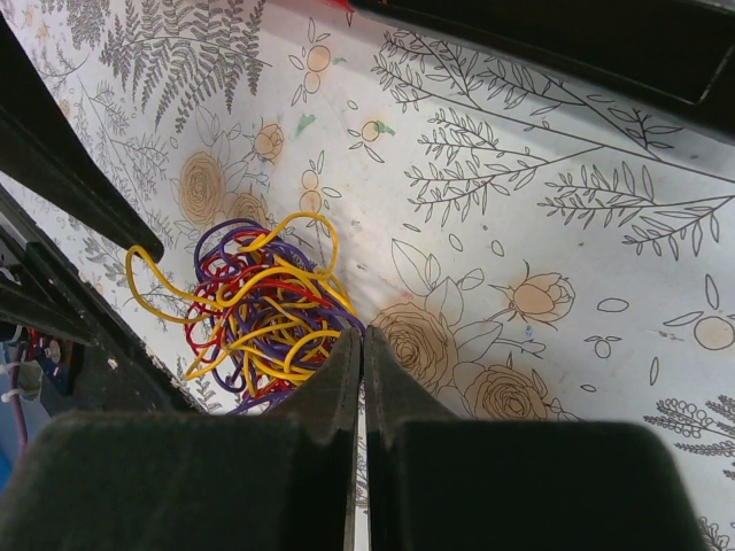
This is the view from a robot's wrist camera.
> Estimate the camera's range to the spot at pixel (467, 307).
0.162 m
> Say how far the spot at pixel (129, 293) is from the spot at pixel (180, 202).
0.084 m
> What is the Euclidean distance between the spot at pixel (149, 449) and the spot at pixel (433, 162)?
0.149 m
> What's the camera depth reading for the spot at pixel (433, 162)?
0.165 m
